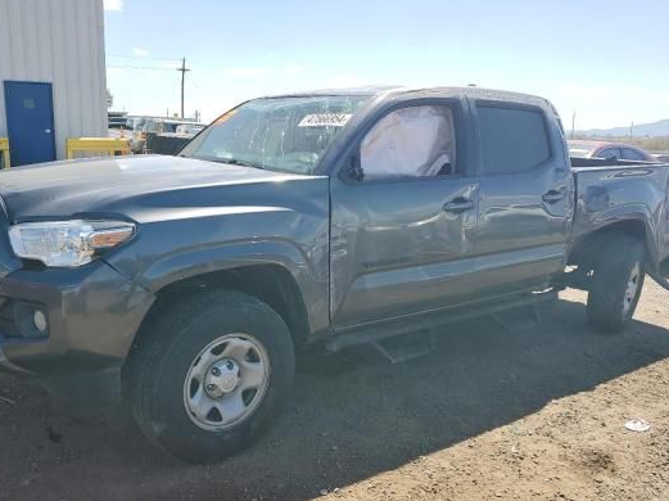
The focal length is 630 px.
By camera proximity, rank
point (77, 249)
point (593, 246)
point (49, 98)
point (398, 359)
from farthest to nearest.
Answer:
point (49, 98)
point (593, 246)
point (398, 359)
point (77, 249)

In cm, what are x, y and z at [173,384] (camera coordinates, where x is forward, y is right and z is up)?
(295, -76, -63)

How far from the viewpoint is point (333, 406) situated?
3.96 m

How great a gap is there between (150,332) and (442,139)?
7.56 feet

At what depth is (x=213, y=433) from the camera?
3.16m

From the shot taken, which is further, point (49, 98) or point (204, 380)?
point (49, 98)

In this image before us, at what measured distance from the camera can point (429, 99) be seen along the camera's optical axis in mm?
4118

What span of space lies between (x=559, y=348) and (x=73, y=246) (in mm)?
4061

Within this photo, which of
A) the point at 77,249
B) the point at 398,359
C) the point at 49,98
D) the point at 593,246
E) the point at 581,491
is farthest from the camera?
the point at 49,98

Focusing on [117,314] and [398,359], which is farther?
[398,359]

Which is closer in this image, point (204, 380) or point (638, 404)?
point (204, 380)

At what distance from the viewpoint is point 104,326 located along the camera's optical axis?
273 cm

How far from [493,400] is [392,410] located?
74cm

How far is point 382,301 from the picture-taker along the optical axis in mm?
3818

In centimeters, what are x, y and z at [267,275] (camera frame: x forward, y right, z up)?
(338, -36, -13)

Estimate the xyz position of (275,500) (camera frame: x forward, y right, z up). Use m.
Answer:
(2.93, -0.28, -1.17)

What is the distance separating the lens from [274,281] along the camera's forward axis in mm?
3427

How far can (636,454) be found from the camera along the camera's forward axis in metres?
3.61

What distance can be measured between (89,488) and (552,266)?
3.66m

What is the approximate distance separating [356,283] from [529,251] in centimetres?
171

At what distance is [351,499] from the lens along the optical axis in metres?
2.99

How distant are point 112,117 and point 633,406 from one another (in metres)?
34.2

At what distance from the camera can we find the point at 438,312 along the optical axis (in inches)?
170
